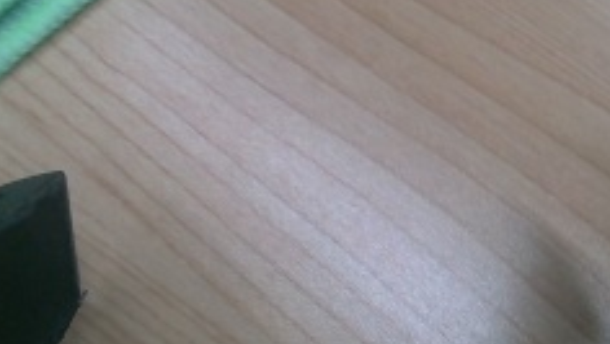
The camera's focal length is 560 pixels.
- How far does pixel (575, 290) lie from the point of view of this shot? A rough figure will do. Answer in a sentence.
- From the lens, pixel (575, 290) is about 4 in away.
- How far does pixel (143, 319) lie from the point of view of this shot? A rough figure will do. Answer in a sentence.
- From the lens, pixel (143, 319) is about 4 in away.
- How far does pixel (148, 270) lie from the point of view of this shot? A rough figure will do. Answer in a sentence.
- From the lens, pixel (148, 270) is about 4 in away.
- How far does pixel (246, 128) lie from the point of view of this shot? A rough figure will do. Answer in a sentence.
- From the lens, pixel (246, 128) is about 5 in away.
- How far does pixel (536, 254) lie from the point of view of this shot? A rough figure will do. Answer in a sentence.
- From the lens, pixel (536, 254) is about 4 in away.
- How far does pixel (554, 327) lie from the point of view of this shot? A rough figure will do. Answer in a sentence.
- From the lens, pixel (554, 327) is about 4 in away.
